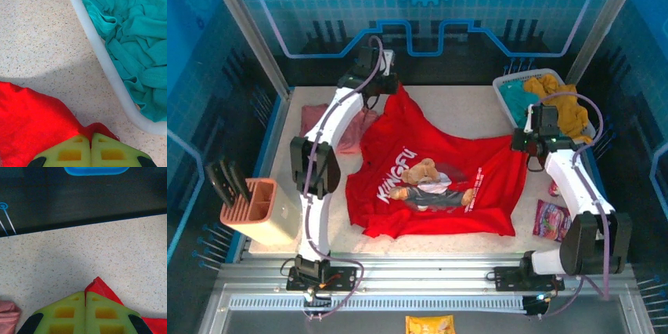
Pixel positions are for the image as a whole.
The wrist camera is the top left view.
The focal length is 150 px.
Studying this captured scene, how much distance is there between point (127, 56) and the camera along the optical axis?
197 millimetres

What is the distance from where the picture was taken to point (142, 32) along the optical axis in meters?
0.190

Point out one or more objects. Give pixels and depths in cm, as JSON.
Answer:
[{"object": "white basket", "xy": [111, 77], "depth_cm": 16.4}]

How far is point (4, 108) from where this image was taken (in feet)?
0.880

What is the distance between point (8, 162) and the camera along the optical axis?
0.252 meters

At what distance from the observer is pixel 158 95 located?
0.173 m

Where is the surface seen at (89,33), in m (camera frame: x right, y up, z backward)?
(0.007, 0.062, -0.184)

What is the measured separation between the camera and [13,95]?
270 millimetres

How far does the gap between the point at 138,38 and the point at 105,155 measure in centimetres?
16.7

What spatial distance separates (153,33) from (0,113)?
27.9 centimetres

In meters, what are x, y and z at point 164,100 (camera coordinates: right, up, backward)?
(0.094, -0.020, -0.165)

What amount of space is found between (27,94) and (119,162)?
0.228m

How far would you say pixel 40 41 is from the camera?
32.0 centimetres

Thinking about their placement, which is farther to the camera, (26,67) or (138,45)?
(26,67)

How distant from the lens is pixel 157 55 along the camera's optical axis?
0.182 m

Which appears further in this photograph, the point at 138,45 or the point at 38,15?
the point at 38,15

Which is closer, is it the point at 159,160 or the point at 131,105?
the point at 131,105

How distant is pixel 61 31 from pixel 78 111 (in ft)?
0.576
